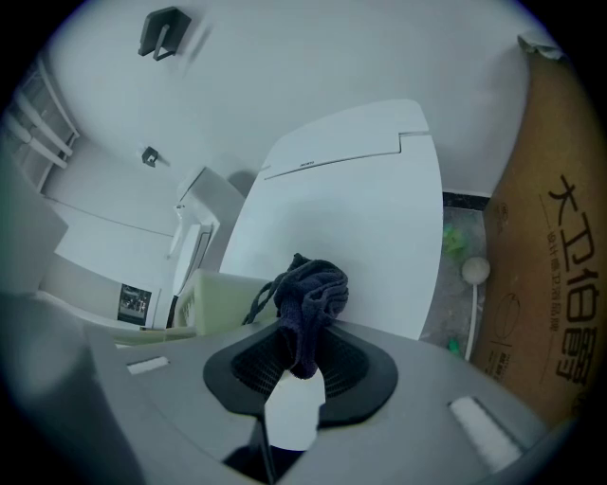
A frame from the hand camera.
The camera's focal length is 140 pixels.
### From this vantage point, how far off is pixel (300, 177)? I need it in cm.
I'd say 25.6 cm.

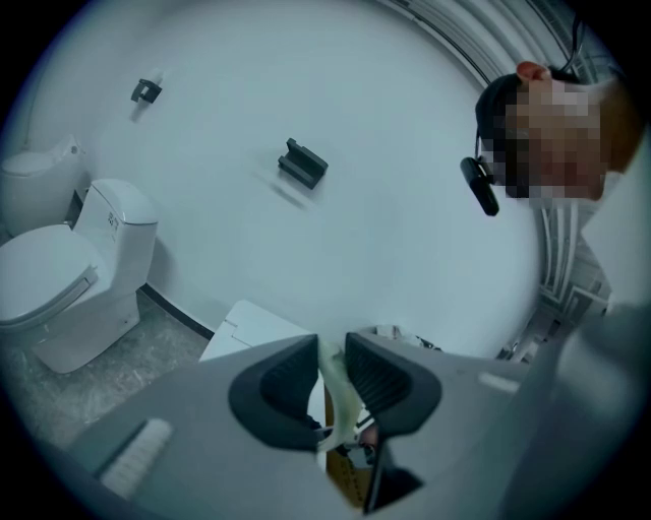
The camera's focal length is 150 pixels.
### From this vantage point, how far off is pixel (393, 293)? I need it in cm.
I'd say 77.1 cm.

